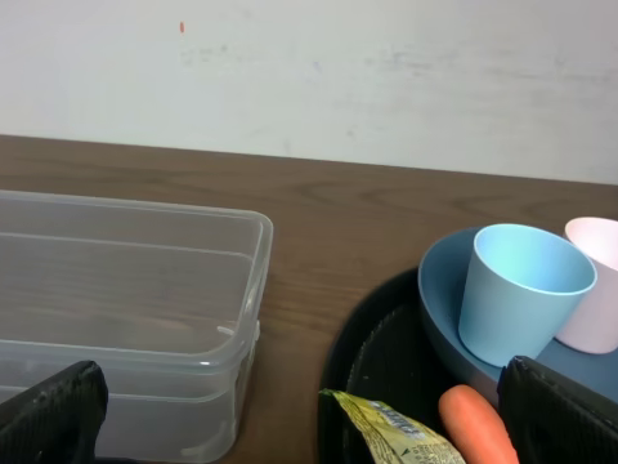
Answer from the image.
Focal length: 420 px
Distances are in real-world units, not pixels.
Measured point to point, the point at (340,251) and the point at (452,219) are 15 centimetres apart.
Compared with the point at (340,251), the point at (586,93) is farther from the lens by 11 centimetres.
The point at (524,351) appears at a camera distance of 29 centimetres.
